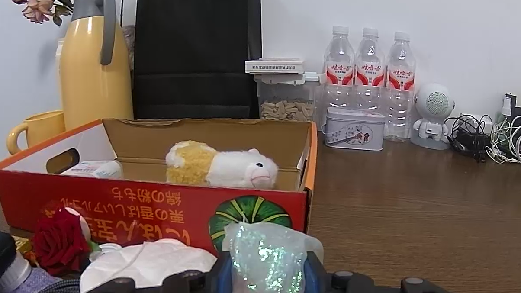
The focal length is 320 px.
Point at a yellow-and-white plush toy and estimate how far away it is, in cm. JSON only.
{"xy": [194, 162], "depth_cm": 32.2}
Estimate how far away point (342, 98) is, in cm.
61.5
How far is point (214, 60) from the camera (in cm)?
57.5
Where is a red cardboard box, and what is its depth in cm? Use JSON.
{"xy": [138, 207], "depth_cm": 23.1}
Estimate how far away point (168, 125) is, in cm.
44.8
